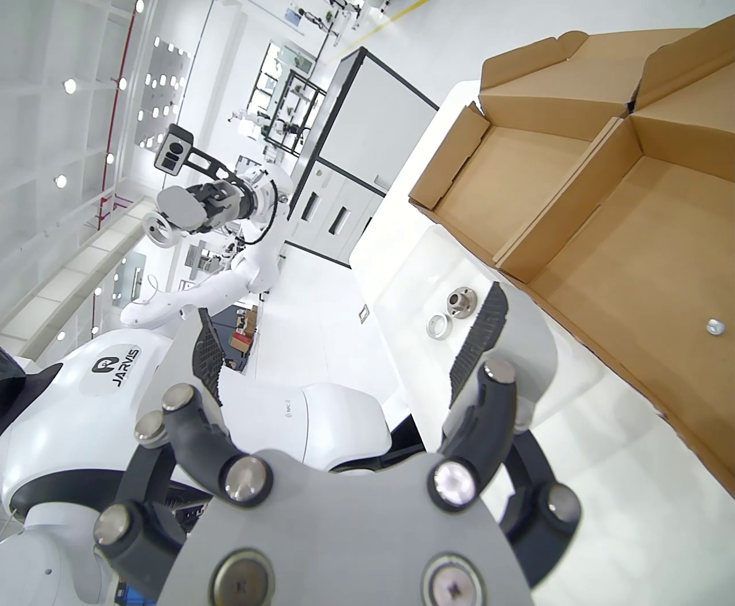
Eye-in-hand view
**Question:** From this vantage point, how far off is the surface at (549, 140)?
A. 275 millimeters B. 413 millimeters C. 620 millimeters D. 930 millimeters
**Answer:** B. 413 millimeters

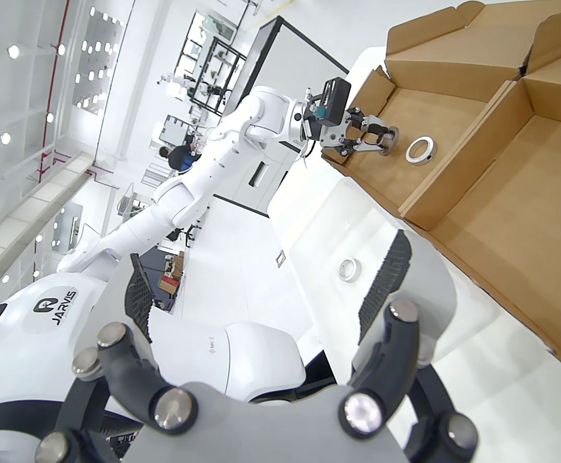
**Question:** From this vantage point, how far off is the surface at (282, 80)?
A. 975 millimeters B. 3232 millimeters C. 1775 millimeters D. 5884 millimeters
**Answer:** A. 975 millimeters

